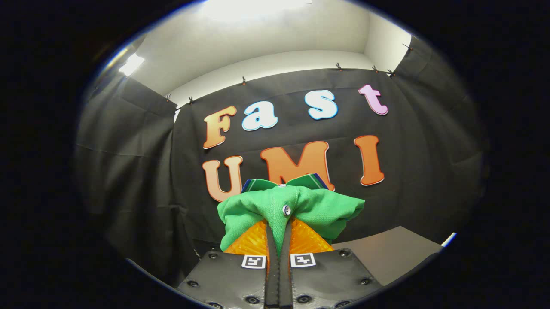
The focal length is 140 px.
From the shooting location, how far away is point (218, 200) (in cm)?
92.3

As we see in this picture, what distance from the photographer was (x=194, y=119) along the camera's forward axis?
1245mm

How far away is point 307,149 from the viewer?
2.879 feet

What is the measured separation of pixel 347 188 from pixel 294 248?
812mm

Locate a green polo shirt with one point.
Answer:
(318,210)

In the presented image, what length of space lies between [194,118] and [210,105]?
237mm

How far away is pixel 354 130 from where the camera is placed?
2.771 ft

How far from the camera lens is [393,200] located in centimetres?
67.6

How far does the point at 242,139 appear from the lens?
1.013 m

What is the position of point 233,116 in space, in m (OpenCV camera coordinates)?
(-0.389, -0.428, 1.107)

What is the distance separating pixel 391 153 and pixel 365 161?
23.1 centimetres

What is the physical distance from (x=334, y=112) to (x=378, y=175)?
0.589 meters

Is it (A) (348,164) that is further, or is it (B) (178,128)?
(B) (178,128)

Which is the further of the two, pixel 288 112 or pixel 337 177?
pixel 288 112

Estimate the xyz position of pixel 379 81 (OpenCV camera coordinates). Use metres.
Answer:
(0.994, -0.895, 0.895)

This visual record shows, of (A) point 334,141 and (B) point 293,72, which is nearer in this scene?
(A) point 334,141

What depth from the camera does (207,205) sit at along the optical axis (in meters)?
0.929

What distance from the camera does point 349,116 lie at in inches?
34.31
